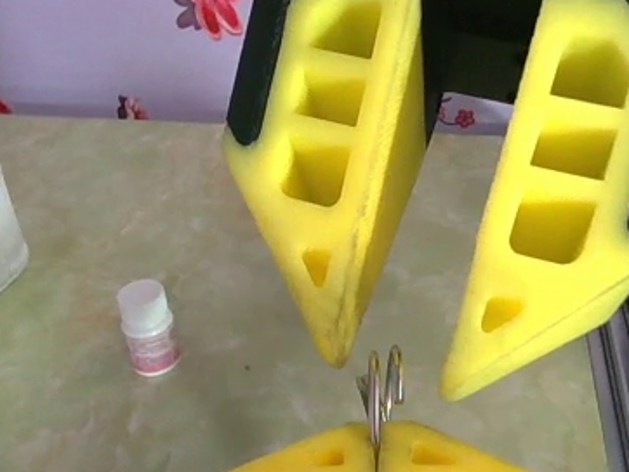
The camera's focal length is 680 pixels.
What's the depth of the surface at x=58, y=195 in this frame?
602 mm
how far away is the surface at x=58, y=195 from the surface at x=150, y=162
88 mm
Which has more distance from the camera: the surface at x=423, y=262 or the surface at x=525, y=412?
the surface at x=423, y=262
